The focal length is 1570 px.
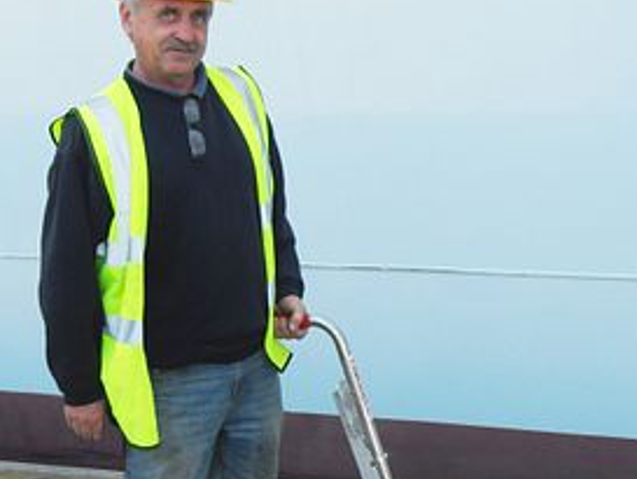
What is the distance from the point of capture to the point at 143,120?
3.29m

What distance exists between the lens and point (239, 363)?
11.3ft

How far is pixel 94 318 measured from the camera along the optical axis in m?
3.24

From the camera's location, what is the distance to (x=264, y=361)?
3.55 meters

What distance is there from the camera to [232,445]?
3567 millimetres

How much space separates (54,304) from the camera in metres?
3.21

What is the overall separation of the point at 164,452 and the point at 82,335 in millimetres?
311

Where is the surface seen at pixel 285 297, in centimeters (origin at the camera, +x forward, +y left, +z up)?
(361, 7, -13)

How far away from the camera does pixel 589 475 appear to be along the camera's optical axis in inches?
170

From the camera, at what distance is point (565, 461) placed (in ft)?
14.3

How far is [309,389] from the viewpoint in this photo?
4.80 m

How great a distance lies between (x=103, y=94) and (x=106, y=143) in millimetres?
129

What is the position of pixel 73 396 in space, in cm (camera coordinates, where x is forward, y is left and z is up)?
(327, 49, -32)

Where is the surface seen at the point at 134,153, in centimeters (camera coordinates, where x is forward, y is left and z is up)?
(323, 37, 17)
